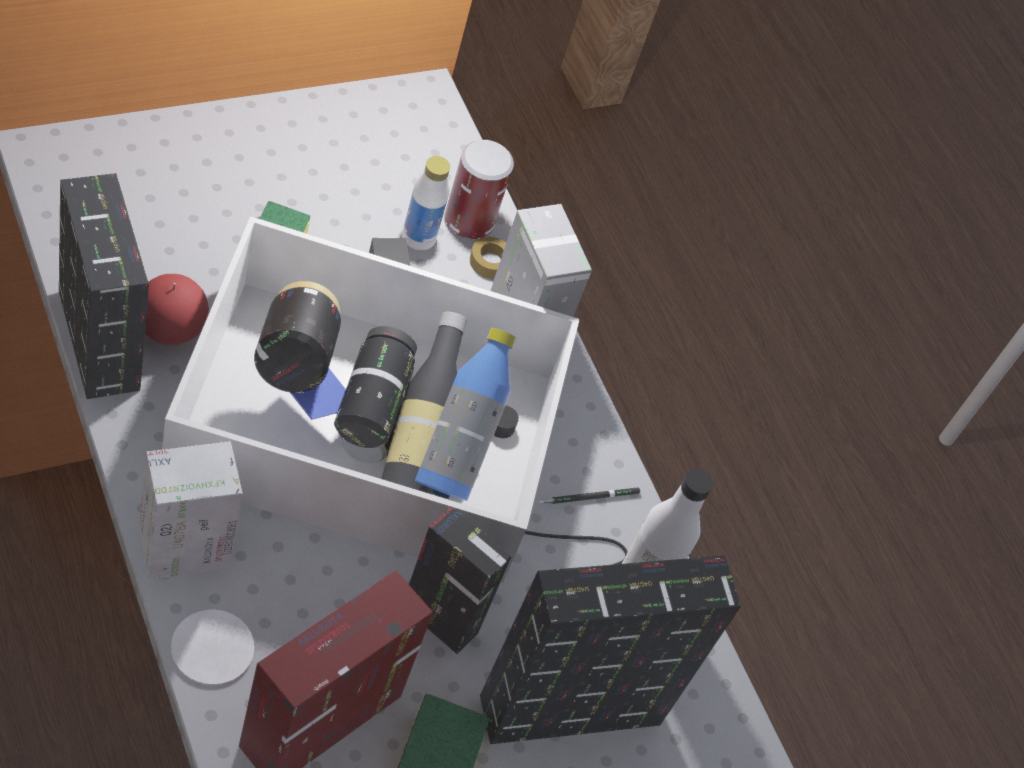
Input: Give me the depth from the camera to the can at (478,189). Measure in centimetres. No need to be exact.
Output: 218
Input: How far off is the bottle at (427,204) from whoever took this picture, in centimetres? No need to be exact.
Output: 216
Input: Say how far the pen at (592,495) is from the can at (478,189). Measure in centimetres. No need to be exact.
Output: 41
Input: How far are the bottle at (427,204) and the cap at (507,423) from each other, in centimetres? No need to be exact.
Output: 30
